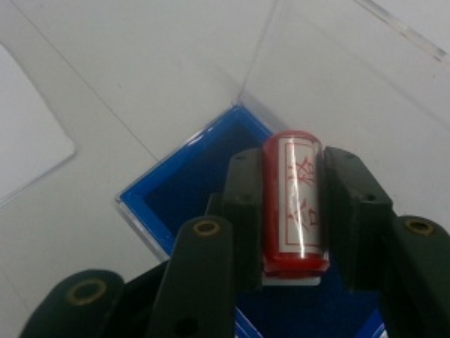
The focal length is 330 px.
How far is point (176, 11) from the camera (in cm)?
23.7
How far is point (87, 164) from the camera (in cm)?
18.5
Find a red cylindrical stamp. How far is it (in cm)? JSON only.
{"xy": [296, 257], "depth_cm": 8.7}
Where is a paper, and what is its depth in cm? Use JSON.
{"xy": [8, 143], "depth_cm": 18.6}
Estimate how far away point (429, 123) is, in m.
0.211
